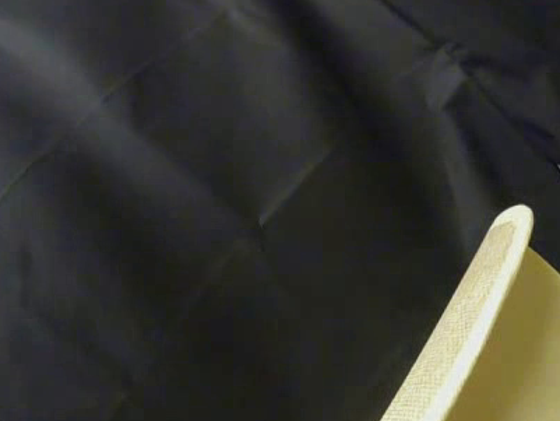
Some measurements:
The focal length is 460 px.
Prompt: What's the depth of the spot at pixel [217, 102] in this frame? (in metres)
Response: I'd estimate 0.802m.

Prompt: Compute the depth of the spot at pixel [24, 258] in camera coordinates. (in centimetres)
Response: Somewhere near 63.5cm.

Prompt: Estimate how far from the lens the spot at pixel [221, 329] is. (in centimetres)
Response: 70.8cm from the camera.

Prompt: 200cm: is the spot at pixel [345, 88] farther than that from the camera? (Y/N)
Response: N

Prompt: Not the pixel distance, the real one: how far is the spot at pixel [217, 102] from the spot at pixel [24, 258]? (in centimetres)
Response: Around 43.6cm, point to point.

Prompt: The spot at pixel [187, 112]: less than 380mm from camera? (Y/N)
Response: N

